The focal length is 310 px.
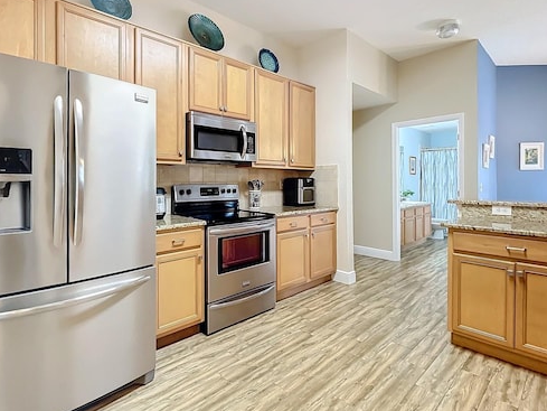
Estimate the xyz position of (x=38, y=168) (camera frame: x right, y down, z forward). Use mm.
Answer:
(-1100, -176, 1425)

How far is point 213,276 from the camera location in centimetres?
255

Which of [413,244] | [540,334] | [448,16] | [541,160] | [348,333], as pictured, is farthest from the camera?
[413,244]

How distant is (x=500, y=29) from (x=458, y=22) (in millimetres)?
623

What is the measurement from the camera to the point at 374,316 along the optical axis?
2965mm

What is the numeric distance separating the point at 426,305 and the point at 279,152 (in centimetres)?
216

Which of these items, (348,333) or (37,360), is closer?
(37,360)

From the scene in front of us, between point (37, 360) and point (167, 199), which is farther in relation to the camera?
point (167, 199)

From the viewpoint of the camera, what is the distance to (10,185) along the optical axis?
4.63ft

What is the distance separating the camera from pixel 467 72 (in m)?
3.90

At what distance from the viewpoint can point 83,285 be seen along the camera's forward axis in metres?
1.61

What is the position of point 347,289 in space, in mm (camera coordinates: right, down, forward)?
(835, 939, 3674)

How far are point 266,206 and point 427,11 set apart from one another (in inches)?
106

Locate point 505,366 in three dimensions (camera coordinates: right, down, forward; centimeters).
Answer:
(153, 106, 221)

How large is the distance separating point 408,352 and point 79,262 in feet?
7.36

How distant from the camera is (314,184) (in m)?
3.97

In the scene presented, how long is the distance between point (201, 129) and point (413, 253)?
4.21 m

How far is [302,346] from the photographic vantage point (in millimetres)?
2438

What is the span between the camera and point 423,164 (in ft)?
24.0

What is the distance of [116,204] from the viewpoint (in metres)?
1.71

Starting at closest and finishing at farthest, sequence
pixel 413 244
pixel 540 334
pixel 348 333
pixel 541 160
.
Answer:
pixel 540 334
pixel 348 333
pixel 541 160
pixel 413 244

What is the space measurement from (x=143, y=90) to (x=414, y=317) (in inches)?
114

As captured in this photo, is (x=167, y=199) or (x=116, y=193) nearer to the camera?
(x=116, y=193)
